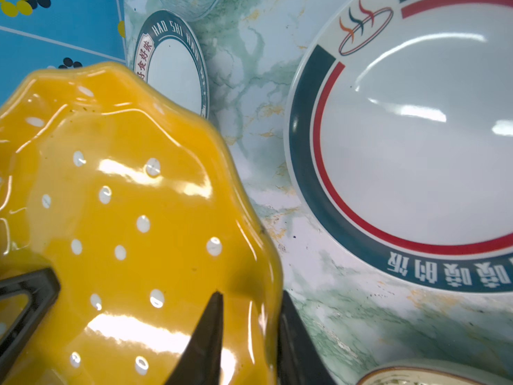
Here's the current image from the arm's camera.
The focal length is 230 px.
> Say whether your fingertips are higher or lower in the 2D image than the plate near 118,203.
The fingertips are lower in the 2D image.
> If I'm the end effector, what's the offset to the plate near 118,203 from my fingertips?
6.7 cm left, 1.8 cm up and 4.2 cm forward from the fingertips.
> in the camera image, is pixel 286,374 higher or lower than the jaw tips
In the camera image, pixel 286,374 appears lower than the jaw tips.
